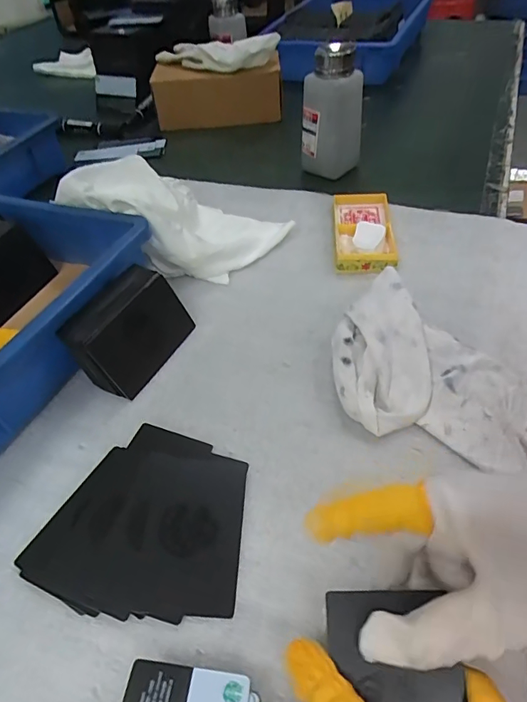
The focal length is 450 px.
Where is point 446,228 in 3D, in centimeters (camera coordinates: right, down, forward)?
(17.6, -11.8, 43.7)

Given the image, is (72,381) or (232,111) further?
(232,111)

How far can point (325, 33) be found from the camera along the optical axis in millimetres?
789

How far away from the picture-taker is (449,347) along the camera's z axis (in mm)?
322

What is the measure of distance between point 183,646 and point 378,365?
0.199 meters

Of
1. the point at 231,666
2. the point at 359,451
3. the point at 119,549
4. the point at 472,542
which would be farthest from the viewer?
the point at 359,451

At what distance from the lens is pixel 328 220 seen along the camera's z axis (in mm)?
461

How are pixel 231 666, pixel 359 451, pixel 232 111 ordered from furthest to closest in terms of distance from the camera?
pixel 232 111, pixel 359 451, pixel 231 666

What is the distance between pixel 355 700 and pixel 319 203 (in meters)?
0.425

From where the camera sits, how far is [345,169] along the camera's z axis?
0.530 metres

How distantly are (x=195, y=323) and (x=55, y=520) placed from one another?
0.177m

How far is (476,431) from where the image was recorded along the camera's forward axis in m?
0.291

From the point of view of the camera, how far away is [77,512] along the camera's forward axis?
27.0cm

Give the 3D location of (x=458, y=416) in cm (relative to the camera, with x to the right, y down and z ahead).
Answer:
(12.8, 4.3, 29.8)

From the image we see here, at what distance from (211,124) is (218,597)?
2.005 ft

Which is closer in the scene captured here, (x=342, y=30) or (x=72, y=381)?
(x=72, y=381)

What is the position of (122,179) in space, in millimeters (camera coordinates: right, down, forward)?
(-121, -149, 392)

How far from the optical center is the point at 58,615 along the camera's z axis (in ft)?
0.767

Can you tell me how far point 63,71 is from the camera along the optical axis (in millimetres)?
826

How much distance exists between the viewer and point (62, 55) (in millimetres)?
864

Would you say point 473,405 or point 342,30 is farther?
point 342,30

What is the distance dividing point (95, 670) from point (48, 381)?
0.185 metres

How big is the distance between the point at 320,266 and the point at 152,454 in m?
0.228
